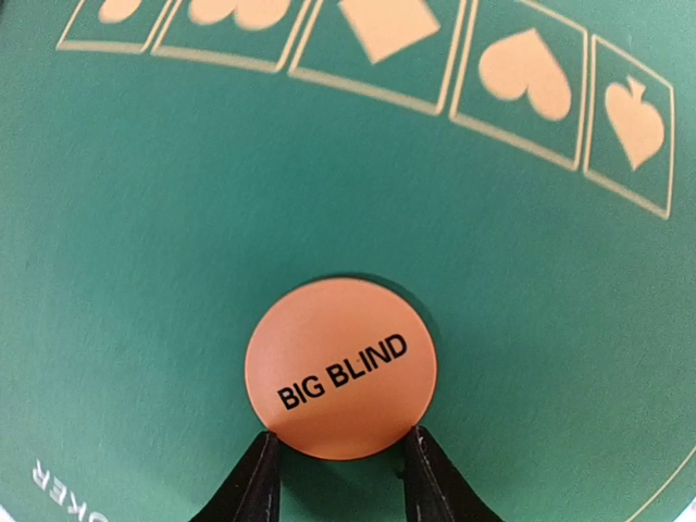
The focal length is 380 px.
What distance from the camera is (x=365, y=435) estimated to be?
8.9cm

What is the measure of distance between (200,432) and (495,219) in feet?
0.331

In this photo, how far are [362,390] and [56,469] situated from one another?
0.117 m

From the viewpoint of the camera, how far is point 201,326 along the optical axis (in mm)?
94

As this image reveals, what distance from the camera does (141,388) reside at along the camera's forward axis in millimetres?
94

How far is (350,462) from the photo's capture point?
0.309ft

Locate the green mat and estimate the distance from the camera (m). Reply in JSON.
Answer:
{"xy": [132, 218], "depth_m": 0.093}

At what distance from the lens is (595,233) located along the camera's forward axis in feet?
0.312

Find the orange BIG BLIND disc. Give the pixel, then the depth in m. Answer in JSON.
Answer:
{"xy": [339, 367], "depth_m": 0.089}

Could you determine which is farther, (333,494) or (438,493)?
(333,494)

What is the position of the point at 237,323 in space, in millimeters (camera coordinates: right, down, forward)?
(-26, 17, 94)

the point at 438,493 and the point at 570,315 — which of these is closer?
the point at 438,493

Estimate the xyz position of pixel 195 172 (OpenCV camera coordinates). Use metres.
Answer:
(-0.039, -0.023, 0.094)

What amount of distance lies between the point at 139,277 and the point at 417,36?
0.104 m

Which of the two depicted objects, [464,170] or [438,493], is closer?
[438,493]

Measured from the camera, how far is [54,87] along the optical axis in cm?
9.3

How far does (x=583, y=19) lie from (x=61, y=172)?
0.184 meters

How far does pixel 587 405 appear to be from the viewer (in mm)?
95

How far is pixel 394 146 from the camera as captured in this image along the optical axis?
94 mm
